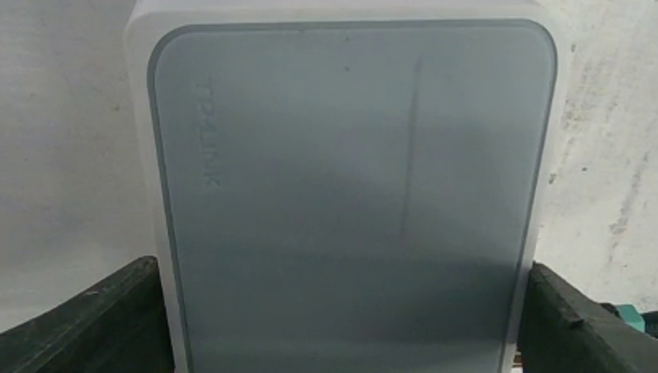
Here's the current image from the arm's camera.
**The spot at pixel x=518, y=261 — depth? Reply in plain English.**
From where the picture was taken, the spot at pixel x=518, y=261 is about 13.2 centimetres away.

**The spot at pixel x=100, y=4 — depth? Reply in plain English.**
From where the picture was taken, the spot at pixel x=100, y=4 is about 15.9 centimetres away.

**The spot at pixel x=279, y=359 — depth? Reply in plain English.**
From where the picture was taken, the spot at pixel x=279, y=359 is about 13.8 centimetres away.

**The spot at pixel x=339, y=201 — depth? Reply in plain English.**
From where the picture was taken, the spot at pixel x=339, y=201 is about 12.1 centimetres away.

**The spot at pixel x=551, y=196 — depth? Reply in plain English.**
From where the picture was taken, the spot at pixel x=551, y=196 is about 25.1 centimetres away.

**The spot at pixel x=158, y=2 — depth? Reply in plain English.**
From where the picture was taken, the spot at pixel x=158, y=2 is about 10.6 centimetres away.

